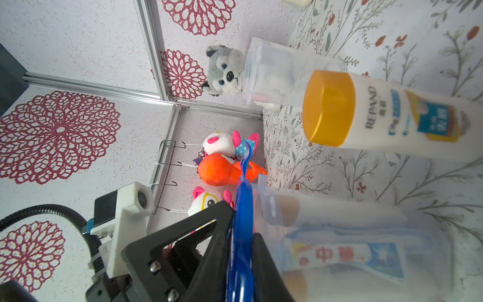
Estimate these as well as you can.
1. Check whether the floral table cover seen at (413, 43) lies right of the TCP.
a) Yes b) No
a
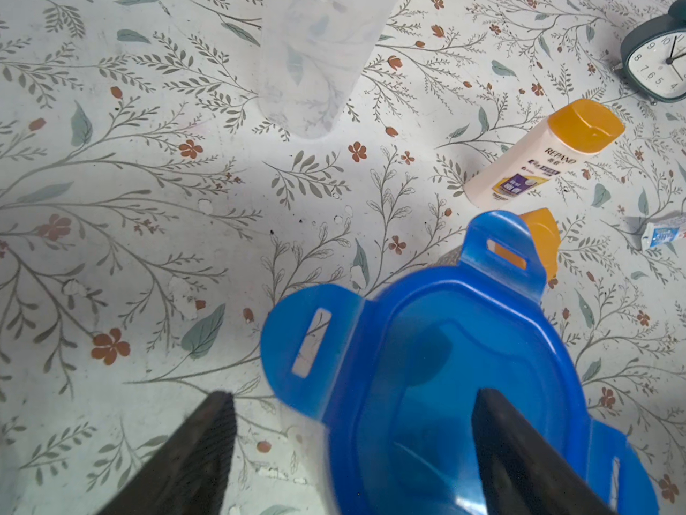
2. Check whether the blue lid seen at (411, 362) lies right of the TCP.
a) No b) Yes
b
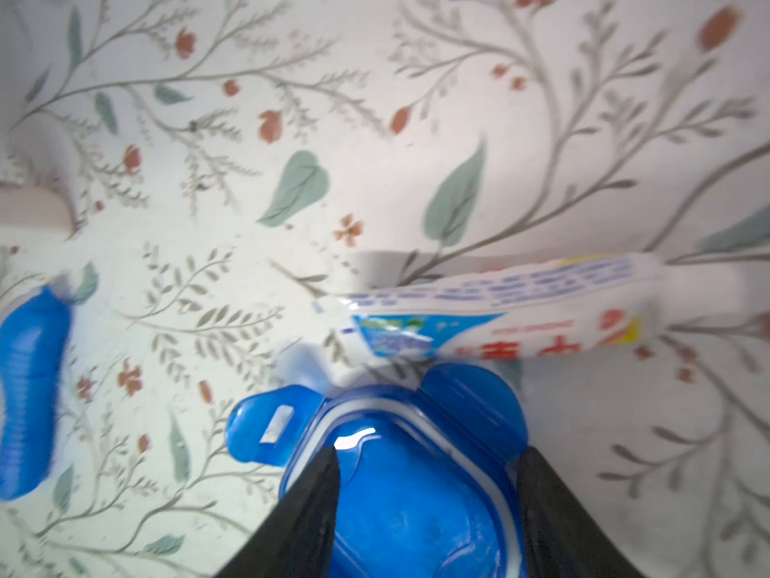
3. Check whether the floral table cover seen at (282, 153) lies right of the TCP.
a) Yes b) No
b
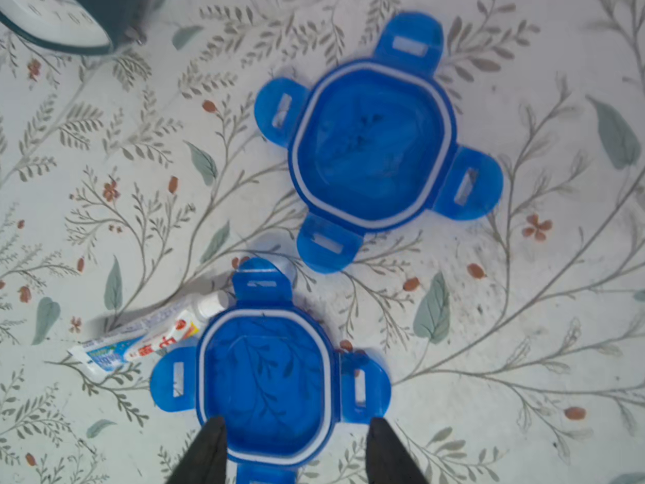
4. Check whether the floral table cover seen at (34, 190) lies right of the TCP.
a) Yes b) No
b
